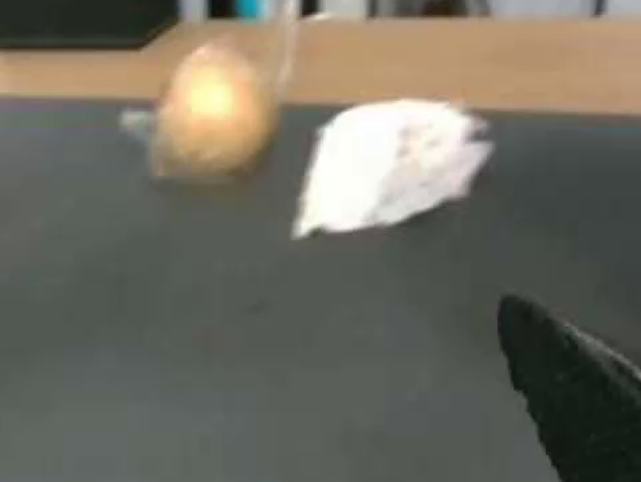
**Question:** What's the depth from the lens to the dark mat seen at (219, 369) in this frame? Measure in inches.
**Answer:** 11.5

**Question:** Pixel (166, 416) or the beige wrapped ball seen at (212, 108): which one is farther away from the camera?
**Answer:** beige wrapped ball seen at (212, 108)

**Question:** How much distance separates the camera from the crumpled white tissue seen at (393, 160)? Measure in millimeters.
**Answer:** 421

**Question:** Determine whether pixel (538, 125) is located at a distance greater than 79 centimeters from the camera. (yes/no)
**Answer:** No.

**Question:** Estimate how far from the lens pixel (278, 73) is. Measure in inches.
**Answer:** 24.7

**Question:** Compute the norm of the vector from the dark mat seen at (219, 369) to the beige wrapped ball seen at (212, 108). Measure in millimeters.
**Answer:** 174

